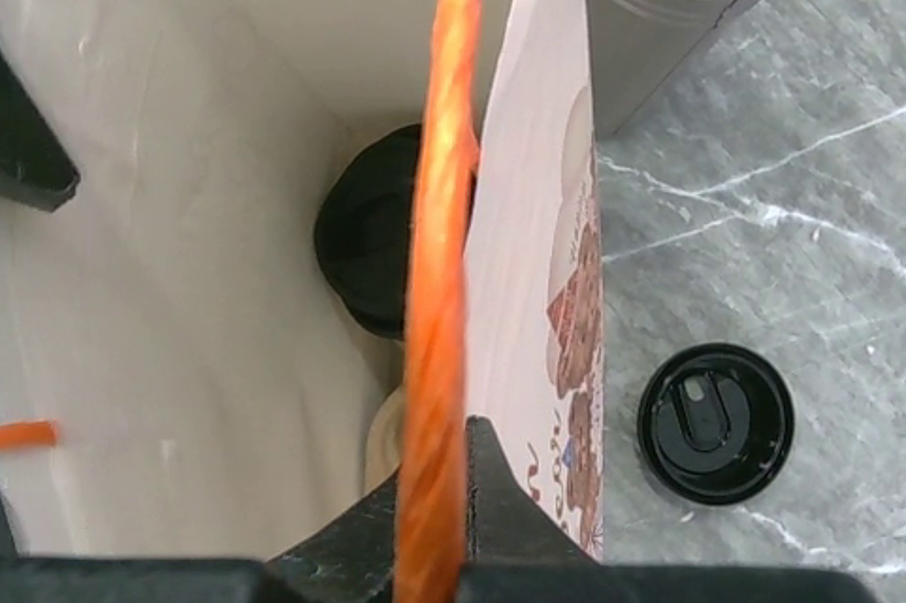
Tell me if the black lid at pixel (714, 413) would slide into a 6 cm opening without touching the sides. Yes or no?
No
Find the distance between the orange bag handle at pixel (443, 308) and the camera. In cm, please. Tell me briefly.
6.8 cm, roughly.
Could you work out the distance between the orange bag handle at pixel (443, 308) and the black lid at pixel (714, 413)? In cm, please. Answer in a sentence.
The distance is about 38.2 cm.
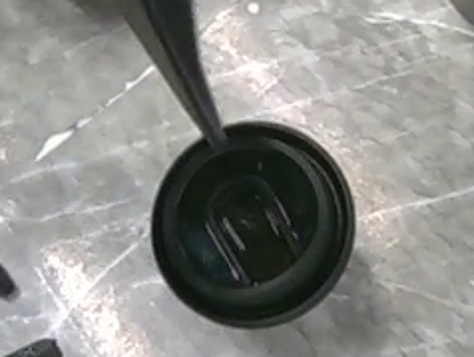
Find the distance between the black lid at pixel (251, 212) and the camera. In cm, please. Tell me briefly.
33.1 cm, roughly.
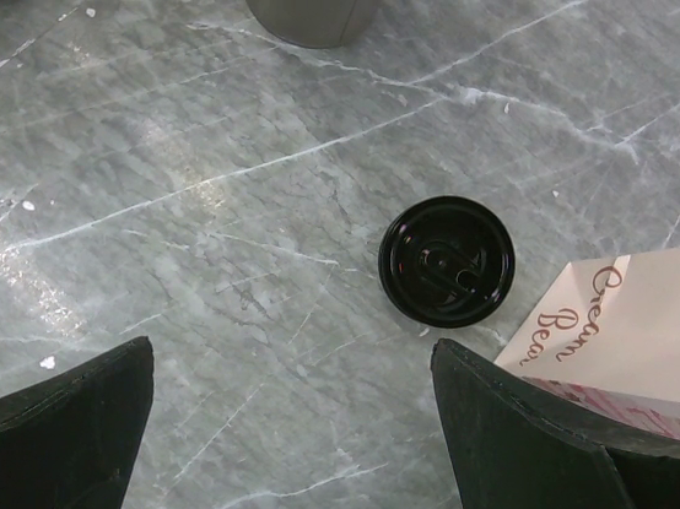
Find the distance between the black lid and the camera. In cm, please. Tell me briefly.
34.3 cm, roughly.
